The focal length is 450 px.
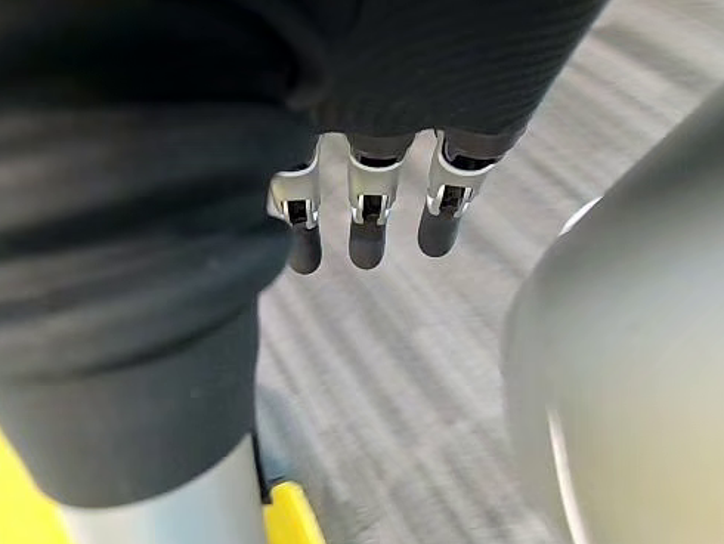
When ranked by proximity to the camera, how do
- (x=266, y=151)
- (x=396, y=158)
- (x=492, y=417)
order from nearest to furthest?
(x=266, y=151) → (x=396, y=158) → (x=492, y=417)

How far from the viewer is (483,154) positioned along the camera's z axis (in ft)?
0.394

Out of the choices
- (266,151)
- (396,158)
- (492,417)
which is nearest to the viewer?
(266,151)

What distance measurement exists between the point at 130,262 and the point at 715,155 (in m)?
0.182

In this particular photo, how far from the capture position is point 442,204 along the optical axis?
149 mm

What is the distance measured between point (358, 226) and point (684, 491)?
0.141 meters

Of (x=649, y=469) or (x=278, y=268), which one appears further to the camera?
(x=649, y=469)

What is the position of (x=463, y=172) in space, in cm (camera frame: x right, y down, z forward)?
(2.9, -2.9, 13.3)

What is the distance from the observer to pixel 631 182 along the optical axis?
0.427 feet

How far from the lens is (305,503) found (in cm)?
61.4

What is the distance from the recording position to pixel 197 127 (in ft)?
0.151

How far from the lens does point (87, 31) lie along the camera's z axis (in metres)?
0.037

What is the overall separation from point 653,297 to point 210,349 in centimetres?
15.6

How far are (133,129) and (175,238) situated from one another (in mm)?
12

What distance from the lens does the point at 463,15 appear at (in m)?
0.053

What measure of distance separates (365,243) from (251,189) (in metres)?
0.116

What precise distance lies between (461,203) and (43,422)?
0.127 m

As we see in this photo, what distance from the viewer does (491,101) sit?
7.2 centimetres

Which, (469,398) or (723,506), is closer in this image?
(723,506)

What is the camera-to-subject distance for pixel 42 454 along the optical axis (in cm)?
5.2

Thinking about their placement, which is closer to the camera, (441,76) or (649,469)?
(441,76)

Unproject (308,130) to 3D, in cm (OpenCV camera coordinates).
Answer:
(-0.8, -1.9, 6.2)

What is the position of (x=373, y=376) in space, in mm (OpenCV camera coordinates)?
(15, 152, 649)
